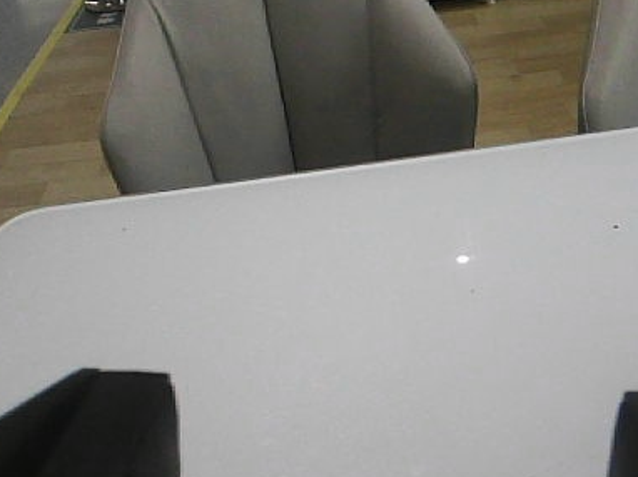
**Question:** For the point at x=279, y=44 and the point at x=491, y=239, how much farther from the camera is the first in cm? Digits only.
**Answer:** 37.7

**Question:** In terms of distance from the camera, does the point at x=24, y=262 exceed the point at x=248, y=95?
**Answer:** No

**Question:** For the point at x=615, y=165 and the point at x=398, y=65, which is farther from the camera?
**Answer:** point at x=398, y=65

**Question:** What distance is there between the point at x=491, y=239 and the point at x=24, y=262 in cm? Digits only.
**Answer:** 46.0

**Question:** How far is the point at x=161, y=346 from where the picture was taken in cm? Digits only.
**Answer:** 71.4

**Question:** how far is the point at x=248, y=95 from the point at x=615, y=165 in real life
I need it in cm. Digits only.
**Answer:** 52.3

